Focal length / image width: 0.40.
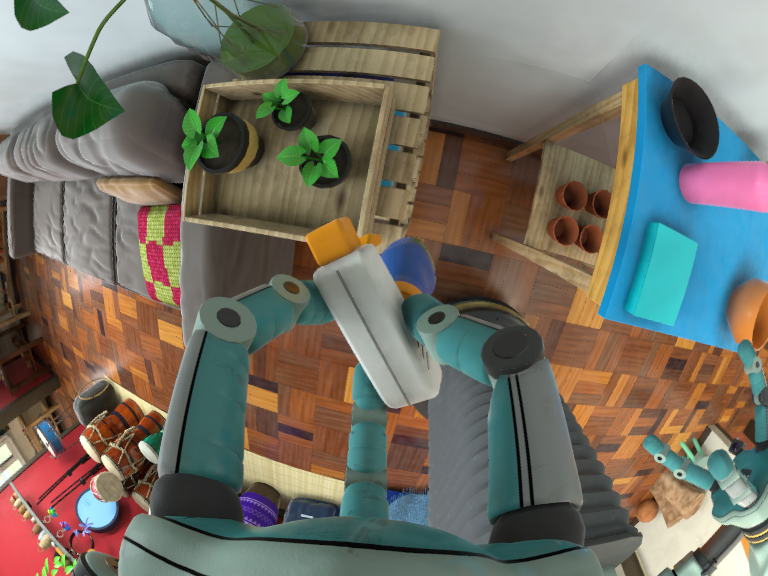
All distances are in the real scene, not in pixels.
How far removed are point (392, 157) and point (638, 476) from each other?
9.103 ft

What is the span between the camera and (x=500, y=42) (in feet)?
1.281

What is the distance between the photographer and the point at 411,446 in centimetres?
150.5

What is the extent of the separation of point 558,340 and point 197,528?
59.05 inches

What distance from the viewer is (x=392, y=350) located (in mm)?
119

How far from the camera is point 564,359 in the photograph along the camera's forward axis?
1.273 m

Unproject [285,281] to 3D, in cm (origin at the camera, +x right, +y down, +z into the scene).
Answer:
(-3.6, -0.2, 10.9)

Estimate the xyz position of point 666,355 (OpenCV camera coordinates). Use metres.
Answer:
(1.631, 0.390, 1.194)

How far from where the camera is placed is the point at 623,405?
1.305m

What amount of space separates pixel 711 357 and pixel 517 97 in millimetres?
2151

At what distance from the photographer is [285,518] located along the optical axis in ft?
5.021

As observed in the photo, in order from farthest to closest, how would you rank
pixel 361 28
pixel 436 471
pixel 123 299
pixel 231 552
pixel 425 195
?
pixel 123 299, pixel 425 195, pixel 436 471, pixel 361 28, pixel 231 552

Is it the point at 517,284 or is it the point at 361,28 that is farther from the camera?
the point at 517,284

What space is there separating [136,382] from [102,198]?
5.116 feet

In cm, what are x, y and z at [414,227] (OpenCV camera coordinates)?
(12.2, -24.2, 119.8)

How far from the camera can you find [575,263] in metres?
1.150

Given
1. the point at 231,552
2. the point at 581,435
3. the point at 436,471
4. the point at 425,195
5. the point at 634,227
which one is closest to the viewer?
the point at 231,552

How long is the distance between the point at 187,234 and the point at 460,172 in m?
0.976

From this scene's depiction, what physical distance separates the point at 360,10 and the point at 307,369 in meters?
1.425

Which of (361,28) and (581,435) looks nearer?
(361,28)

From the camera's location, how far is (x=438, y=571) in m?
0.019

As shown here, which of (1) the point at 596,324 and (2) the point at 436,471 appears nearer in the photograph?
(2) the point at 436,471

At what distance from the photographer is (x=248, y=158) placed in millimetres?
394
